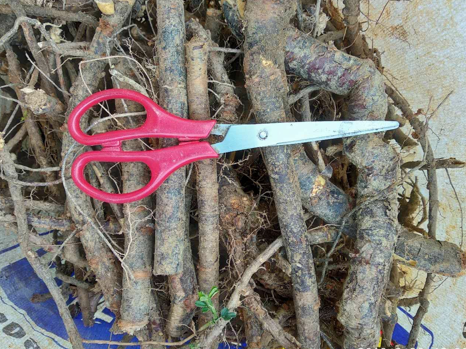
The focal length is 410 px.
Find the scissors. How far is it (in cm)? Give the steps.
Position in the image: (188, 139)
Opposite edges: (73, 161), (396, 126)
Size in the image = √((396 − 73)² + (161 − 126)²) = 325 px
Actual size ≈ 17.6 cm
Depth = focal length × actual size ÷ size in the image = 410 × 17.6 ÷ 325 = 22.2 cm
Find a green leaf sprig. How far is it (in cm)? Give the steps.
Position in the image: (210, 307)
Opposite edges: (198, 293), (230, 319)
Size in the image = √((230 − 198)² + (319 − 293)²) = 41 px
Actual size ≈ 2.4 cm
Depth = focal length × actual size ÷ size in the image = 410 × 2.4 ÷ 41 = 24.0 cm
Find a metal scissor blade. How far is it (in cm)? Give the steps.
Position in the image: (291, 133)
Opposite edges: (213, 144), (398, 123)
Size in the image = √((398 − 213)² + (144 − 123)²) = 186 px
Actual size ≈ 10.2 cm
Depth = focal length × actual size ÷ size in the image = 410 × 10.2 ÷ 186 = 22.5 cm
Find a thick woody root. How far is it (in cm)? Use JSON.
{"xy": [279, 158], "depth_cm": 23.1}
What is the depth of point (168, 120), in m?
0.220
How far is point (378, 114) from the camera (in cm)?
24.3
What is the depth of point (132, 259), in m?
0.249
